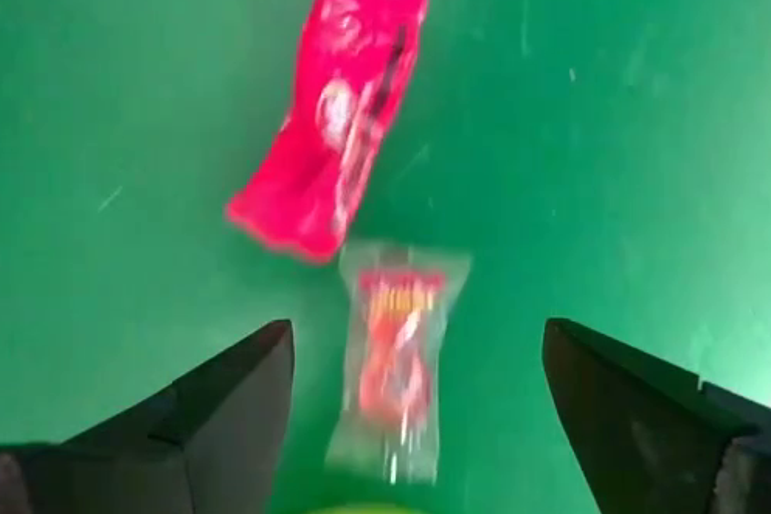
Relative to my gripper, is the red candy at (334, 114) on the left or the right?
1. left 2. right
1
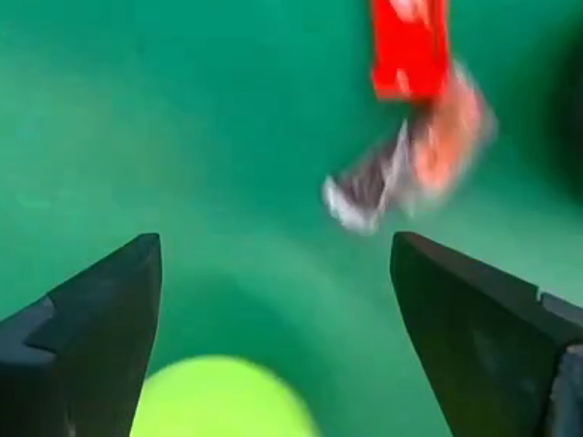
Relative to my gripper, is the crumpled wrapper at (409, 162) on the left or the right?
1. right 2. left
1
